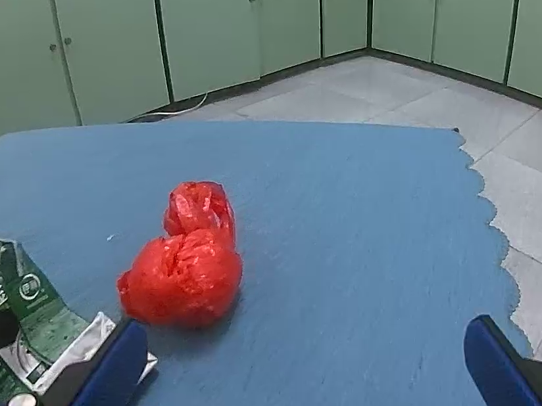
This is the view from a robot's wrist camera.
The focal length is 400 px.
Does a rightward nudge carry the red bag located at (x=184, y=275) away from the centre or toward the centre of the image? Answer: toward the centre
Which side should I shove the carton located at (x=23, y=308) from, right or left, so it slides out of the frame across the more distant side edge? Answer: left
